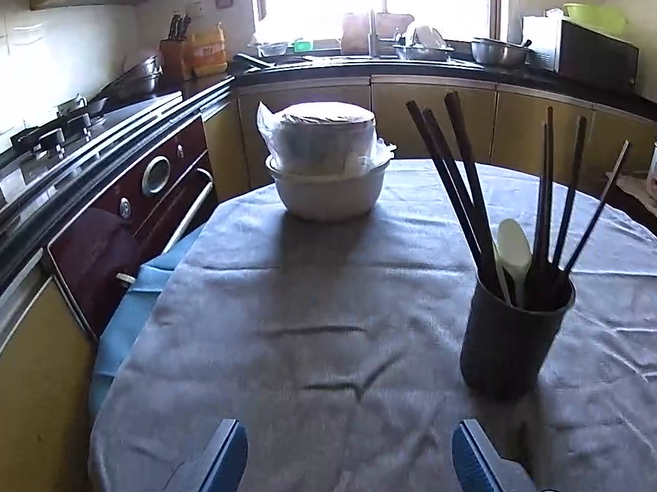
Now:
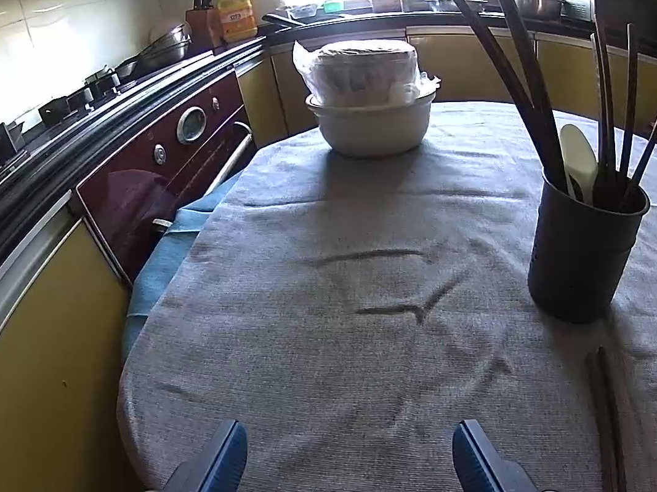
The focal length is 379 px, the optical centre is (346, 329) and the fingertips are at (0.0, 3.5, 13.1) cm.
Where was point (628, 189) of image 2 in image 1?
[558, 280]
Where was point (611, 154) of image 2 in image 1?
[545, 247]
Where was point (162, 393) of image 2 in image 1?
[132, 454]
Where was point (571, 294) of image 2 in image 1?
[497, 376]
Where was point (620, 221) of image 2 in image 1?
[544, 318]
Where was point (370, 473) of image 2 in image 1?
out of view
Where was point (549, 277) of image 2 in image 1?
[477, 361]
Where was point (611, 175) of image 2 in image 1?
[542, 268]
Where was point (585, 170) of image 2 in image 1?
[519, 263]
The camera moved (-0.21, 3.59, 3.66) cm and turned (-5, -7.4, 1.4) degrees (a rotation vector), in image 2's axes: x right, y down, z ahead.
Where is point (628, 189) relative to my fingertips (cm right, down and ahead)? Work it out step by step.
Match in image 1: (558, 280)
Lens distortion: too large to triangulate
Estimated depth ≈ 20.3 cm
Right of the camera ≈ 20.4 cm
Down from the camera ≈ -10.1 cm
Offset = (right, down, depth) − fingertips = (20.4, -10.1, 20.3) − (0.0, 3.5, 13.1) = (20.4, -13.6, 7.2) cm
Between the fingers? no
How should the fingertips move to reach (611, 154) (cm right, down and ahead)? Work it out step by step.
Match in image 1: (545, 247)
Lens distortion: too large to triangulate
Estimated depth ≈ 20.8 cm
Right of the camera ≈ 19.6 cm
Down from the camera ≈ -13.0 cm
Offset = (right, down, depth) − fingertips = (19.6, -13.0, 20.8) − (0.0, 3.5, 13.1) = (19.6, -16.5, 7.7) cm
Between the fingers? no
